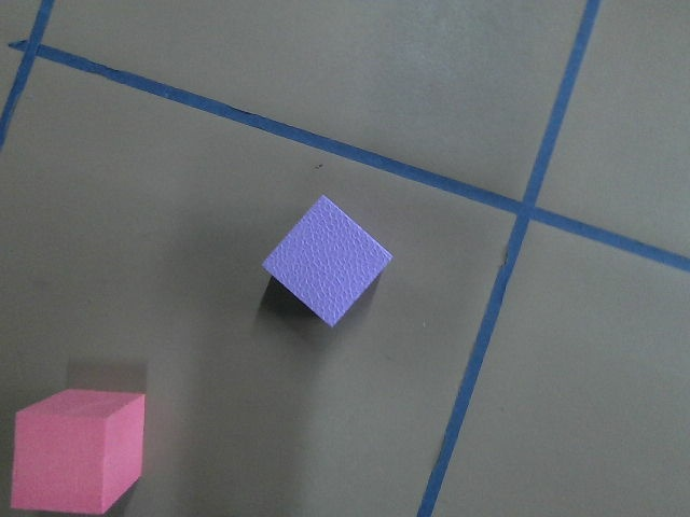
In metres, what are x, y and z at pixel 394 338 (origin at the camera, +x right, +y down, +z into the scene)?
(0.033, 0.056, 0.343)

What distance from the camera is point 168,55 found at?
1.155 feet

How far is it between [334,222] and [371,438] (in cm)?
15.6

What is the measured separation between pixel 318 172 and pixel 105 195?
0.491 ft

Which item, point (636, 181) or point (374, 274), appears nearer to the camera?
point (374, 274)

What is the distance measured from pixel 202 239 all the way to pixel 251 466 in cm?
15.9

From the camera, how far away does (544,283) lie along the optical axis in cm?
34.5

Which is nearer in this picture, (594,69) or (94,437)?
(94,437)

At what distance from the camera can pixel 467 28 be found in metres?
0.35

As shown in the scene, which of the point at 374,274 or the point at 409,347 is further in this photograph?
the point at 409,347

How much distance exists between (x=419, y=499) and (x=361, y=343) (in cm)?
11.3

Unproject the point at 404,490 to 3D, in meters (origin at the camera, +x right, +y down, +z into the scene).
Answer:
(0.040, 0.159, 0.339)

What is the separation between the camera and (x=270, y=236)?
346 millimetres

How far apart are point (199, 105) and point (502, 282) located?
0.24 metres

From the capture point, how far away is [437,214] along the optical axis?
34.7 centimetres

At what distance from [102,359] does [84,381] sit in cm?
2.0

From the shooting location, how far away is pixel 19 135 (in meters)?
0.35

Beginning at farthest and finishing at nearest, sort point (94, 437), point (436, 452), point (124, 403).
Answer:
point (436, 452) > point (124, 403) > point (94, 437)

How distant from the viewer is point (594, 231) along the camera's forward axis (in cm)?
34.6

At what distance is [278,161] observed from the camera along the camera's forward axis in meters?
0.35

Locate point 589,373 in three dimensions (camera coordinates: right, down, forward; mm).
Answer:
(167, 80, 342)

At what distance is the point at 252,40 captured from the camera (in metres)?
0.35

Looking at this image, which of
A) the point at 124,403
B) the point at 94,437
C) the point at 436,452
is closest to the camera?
the point at 94,437
